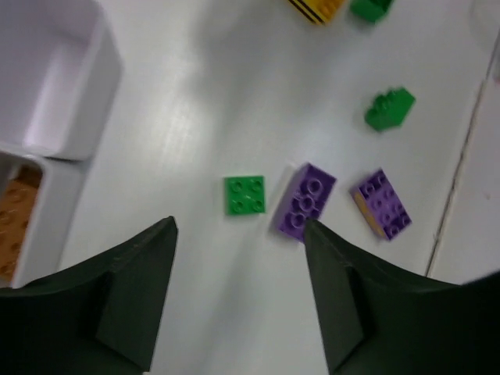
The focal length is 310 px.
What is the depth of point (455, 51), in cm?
31.9
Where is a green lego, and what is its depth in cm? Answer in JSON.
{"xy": [245, 193], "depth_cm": 25.0}
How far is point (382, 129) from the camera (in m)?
0.292
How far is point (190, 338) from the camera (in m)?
0.260
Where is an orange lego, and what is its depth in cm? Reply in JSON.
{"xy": [320, 12], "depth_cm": 26.4}
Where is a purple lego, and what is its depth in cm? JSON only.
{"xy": [309, 189], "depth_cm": 26.4}
